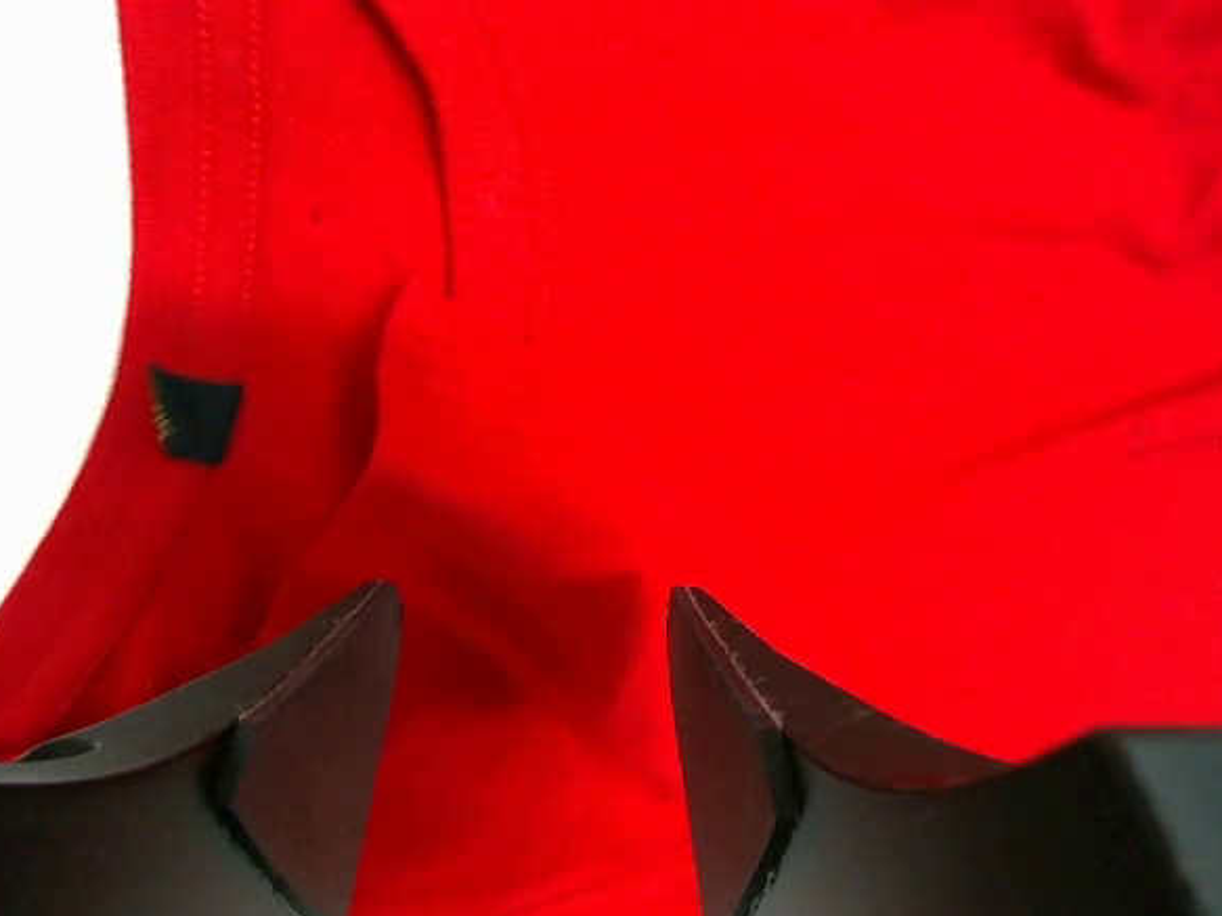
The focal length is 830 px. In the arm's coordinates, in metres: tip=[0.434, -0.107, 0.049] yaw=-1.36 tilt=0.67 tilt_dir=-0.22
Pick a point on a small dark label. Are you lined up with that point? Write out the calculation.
Small dark label: at (193, 411)
Where the gripper would land if lowered straight down: (491, 553)
Gap right in the image ~ -0.056 m
Gap up in the image ~ 0.033 m
Image right, in the arm's axes = (cos(yaw), sin(yaw)) = (cos(-1.36), sin(-1.36)) = (0.209, -0.978)
Image up, in the arm's axes = (-sin(yaw), cos(yaw)) = (0.978, 0.209)
Move = gap right * image right + gap up * image up = -0.056 * (0.209, -0.978) + 0.033 * (0.978, 0.209) = (0.021, 0.062) m
Target = tip + move = (0.434, -0.107) + (0.021, 0.062) = (0.455, -0.045) m
Distance to move = sqrt(0.021**2 + 0.062**2) = 0.065 m
Lined up (within 0.02 m)? 0.065 >= 0.02, so no
